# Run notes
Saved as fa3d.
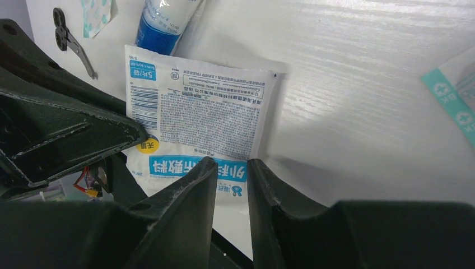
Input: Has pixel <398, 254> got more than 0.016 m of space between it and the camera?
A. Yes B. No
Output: A. Yes
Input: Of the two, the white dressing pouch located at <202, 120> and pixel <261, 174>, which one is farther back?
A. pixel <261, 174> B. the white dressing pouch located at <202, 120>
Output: B. the white dressing pouch located at <202, 120>
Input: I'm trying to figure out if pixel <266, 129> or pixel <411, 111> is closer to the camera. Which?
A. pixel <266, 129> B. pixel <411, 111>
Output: B. pixel <411, 111>
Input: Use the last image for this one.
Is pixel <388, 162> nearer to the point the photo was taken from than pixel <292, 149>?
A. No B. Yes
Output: B. Yes
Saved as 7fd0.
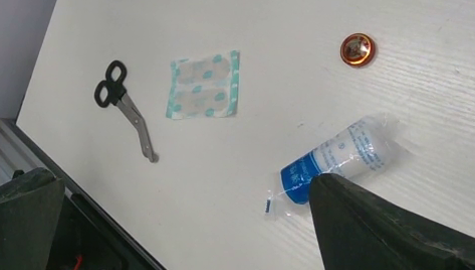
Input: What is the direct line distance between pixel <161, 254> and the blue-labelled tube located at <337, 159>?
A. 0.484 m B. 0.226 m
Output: B. 0.226 m
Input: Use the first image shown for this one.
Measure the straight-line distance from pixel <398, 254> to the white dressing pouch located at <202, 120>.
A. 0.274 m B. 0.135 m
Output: B. 0.135 m
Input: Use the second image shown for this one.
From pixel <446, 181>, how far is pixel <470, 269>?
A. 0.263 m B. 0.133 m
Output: A. 0.263 m
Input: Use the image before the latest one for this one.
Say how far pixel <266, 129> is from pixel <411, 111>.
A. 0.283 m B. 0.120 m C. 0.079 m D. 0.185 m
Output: C. 0.079 m
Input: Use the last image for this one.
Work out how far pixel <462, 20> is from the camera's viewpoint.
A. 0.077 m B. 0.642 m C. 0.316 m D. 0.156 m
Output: C. 0.316 m
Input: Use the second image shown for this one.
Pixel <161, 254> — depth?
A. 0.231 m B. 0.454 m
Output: B. 0.454 m
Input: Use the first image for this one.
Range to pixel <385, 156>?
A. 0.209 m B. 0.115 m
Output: B. 0.115 m
